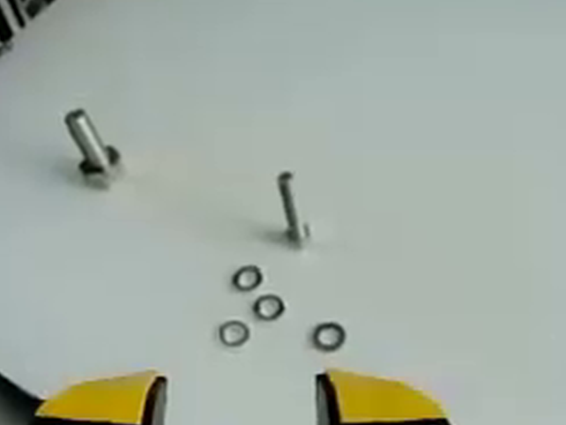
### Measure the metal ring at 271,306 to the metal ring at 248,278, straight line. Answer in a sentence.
That's roughly 26 millimetres.

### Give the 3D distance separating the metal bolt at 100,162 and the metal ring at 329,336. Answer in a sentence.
They're about 228 millimetres apart.

